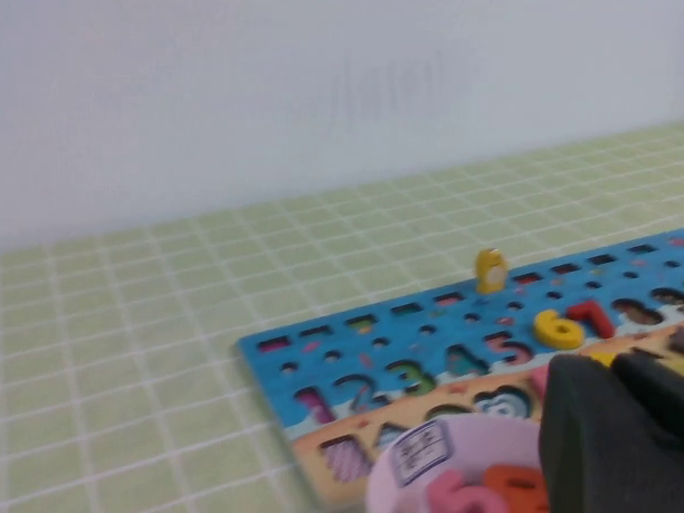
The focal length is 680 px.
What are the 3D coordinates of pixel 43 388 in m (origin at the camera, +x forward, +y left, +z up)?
(0.483, 0.210, -0.093)

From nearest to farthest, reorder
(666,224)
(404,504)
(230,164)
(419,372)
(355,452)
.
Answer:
(404,504)
(355,452)
(419,372)
(666,224)
(230,164)

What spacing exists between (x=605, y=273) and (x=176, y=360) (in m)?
0.353

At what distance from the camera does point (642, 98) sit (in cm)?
94.0

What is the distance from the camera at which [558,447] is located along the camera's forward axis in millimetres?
106

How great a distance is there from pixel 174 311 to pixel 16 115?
259 mm

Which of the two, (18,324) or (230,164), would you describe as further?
(230,164)

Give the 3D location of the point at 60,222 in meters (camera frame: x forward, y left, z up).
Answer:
(0.708, 0.290, 0.035)

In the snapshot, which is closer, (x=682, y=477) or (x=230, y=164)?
(x=682, y=477)

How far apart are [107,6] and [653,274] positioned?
21.38 inches

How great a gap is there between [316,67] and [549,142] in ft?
1.142

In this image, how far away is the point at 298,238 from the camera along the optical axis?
2.235 feet

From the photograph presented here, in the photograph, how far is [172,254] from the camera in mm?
665

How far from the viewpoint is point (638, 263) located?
0.580 metres

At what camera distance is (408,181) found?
80.7cm

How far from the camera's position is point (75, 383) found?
484mm

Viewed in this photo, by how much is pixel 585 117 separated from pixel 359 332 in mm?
567

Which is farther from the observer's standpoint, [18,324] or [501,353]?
[18,324]

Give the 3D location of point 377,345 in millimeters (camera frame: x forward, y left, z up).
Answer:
(495, -26, -65)

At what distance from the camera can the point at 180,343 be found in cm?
52.2

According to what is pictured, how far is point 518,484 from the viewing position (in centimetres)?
34.3

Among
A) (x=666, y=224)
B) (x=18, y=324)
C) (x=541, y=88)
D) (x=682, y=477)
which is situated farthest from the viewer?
(x=541, y=88)

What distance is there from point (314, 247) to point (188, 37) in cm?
24.7
